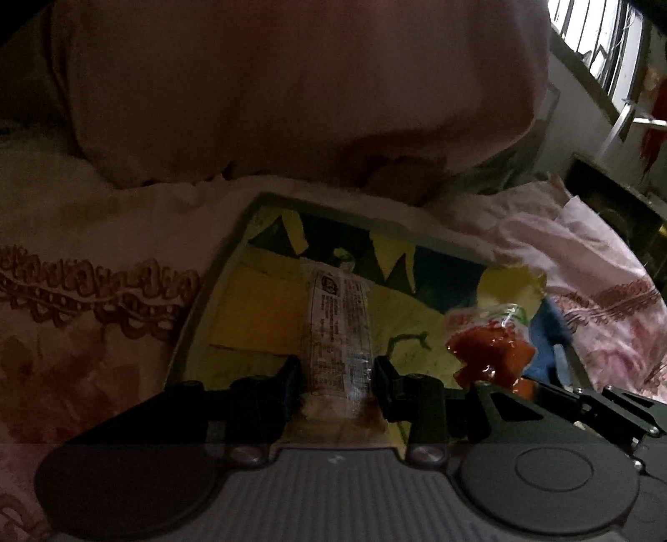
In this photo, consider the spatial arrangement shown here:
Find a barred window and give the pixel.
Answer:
(604,37)

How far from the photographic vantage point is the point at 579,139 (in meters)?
0.698

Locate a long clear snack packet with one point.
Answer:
(340, 321)

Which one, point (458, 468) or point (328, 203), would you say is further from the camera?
point (328, 203)

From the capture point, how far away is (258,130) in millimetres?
434

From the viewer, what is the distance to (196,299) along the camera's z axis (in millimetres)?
182

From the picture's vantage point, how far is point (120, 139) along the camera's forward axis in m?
0.295

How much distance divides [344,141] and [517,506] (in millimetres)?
527

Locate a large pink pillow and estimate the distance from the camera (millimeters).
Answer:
[291,91], 400 millimeters

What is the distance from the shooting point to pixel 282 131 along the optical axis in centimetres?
44.6

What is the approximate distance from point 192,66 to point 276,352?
1.357 ft

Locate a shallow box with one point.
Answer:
(210, 292)

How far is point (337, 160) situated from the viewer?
508mm

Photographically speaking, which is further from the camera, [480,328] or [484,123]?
[484,123]

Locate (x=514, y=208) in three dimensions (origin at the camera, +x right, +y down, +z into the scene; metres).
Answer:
(0.337, -0.154, 0.508)

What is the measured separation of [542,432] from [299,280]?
0.734ft

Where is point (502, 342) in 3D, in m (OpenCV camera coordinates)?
(0.103, 0.033, 0.172)

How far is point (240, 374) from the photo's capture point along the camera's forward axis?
7.09 inches

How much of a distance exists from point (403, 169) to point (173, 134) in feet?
1.256

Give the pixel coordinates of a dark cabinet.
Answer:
[616,200]

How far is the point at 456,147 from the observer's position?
1.460 feet

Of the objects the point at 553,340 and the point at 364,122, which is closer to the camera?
the point at 553,340
